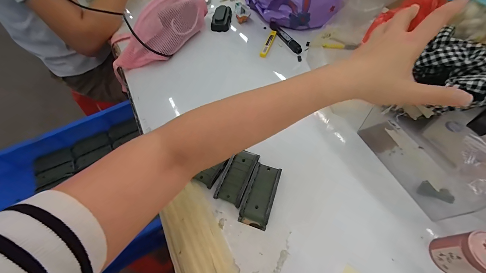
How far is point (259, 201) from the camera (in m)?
0.320
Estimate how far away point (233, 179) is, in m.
0.339
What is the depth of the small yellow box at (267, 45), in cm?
54.7
